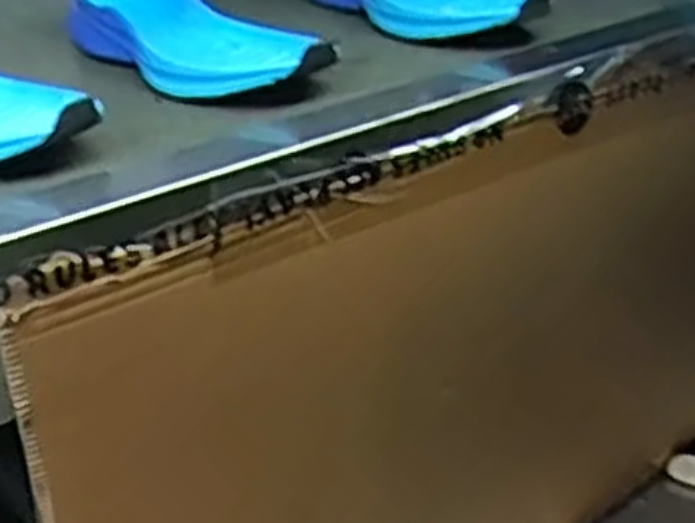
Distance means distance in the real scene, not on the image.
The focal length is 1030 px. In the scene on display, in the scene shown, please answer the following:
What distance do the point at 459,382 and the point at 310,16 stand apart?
34.1 centimetres

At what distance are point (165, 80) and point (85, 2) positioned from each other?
11.6 centimetres

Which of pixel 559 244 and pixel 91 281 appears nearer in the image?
pixel 91 281

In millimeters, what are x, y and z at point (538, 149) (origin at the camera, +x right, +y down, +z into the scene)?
(125, -74, 693)

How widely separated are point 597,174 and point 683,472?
343mm

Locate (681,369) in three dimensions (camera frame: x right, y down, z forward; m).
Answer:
(0.316, 0.103, 1.011)

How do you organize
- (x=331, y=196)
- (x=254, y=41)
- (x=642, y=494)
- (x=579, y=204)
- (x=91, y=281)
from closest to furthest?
(x=91, y=281), (x=331, y=196), (x=254, y=41), (x=579, y=204), (x=642, y=494)

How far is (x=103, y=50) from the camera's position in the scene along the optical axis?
2.275 ft

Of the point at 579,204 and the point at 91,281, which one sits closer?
the point at 91,281

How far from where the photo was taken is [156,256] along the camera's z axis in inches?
19.88

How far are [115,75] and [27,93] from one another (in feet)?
0.326

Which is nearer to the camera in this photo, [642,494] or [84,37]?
[84,37]

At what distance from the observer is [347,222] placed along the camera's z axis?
58.2 centimetres

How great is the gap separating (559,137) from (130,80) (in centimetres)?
28.5

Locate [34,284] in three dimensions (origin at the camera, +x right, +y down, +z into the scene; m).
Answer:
(-0.144, 0.010, 0.465)

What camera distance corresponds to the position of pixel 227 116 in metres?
0.613

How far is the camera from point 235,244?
1.726ft

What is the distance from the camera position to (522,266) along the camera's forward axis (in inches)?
34.06

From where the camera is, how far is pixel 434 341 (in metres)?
0.887

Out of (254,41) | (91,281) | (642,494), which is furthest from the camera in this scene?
(642,494)

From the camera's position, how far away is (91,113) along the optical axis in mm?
528

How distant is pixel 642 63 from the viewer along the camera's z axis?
73.6 centimetres

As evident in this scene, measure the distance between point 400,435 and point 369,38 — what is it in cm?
33.6
